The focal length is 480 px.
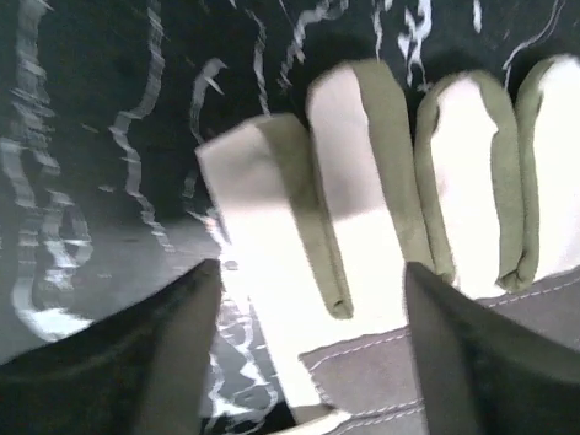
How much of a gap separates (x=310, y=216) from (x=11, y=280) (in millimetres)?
105

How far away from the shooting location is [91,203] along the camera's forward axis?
163 mm

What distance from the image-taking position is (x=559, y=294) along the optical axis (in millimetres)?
188

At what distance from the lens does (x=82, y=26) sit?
14.4 centimetres

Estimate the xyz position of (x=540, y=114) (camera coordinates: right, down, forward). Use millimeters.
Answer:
(86, -35, 159)

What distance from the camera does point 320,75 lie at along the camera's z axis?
158 mm

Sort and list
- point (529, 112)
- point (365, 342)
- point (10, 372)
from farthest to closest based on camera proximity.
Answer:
point (365, 342) → point (529, 112) → point (10, 372)

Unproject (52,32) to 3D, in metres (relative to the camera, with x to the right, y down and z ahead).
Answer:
(-0.070, -0.055, 0.144)

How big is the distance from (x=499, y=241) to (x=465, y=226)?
0.016 metres

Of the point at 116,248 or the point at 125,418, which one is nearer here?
the point at 125,418

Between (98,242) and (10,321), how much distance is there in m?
0.044

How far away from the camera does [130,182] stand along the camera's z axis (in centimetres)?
16.2

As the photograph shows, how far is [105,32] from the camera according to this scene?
14.5cm

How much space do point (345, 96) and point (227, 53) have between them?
0.131ft

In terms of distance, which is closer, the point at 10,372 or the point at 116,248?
the point at 10,372

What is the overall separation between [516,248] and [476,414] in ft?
0.372

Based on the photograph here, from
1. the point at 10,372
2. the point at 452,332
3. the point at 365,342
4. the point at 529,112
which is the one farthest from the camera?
the point at 365,342

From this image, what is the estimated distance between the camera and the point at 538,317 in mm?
189

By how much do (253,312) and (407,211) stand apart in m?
0.069

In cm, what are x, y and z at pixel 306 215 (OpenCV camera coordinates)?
(0.6, -0.1, 16.8)

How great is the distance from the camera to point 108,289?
0.573 feet

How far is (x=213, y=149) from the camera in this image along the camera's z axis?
0.505 feet

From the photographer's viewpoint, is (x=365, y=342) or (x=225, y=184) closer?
(x=225, y=184)
